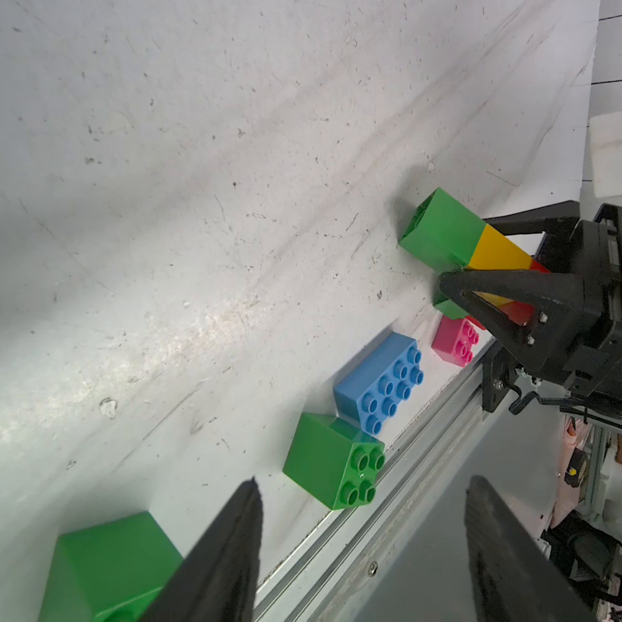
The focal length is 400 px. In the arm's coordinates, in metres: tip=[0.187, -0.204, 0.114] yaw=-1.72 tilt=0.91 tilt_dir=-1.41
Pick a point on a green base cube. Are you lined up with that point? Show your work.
Green base cube: at (114, 564)
Where the gripper would land if lowered vertically: (348, 495)
Gap right in the picture ≈ -0.029 m
Gap up in the picture ≈ -0.050 m
Picture right, in the arm's axes = (cos(yaw), sin(yaw)) = (cos(-1.72), sin(-1.72)) = (-0.149, -0.989)
Picture up, in the arm's axes = (-sin(yaw), cos(yaw)) = (0.989, -0.149)
Move = gap right * picture right + gap up * picture up = -0.029 * (-0.149, -0.989) + (-0.050) * (0.989, -0.149) = (-0.045, 0.036) m
Goal = tip + move = (0.187, -0.204) + (-0.045, 0.036) = (0.142, -0.168) m
Length of the move = sqrt((-0.045)^2 + 0.036^2) = 0.058 m
Lined up (within 0.02 m)? 0.058 >= 0.02, so no
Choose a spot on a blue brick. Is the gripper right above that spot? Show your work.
Blue brick: at (381, 382)
Where the gripper would land if lowered vertically: (348, 495)
Gap right in the picture ≈ 0.123 m
Gap up in the picture ≈ -0.047 m, after correcting for the viewing angle (in raw pixels, the point is above the landing spot)
Picture right, in the arm's axes = (cos(yaw), sin(yaw)) = (cos(-1.72), sin(-1.72)) = (-0.149, -0.989)
Picture up, in the arm's axes = (-sin(yaw), cos(yaw)) = (0.989, -0.149)
Move = gap right * picture right + gap up * picture up = 0.123 * (-0.149, -0.989) + (-0.047) * (0.989, -0.149) = (-0.065, -0.115) m
Goal = tip + move = (0.187, -0.204) + (-0.065, -0.115) = (0.122, -0.319) m
Length of the move = sqrt((-0.065)^2 + (-0.115)^2) = 0.132 m
Lined up (within 0.02 m)? 0.132 >= 0.02, so no
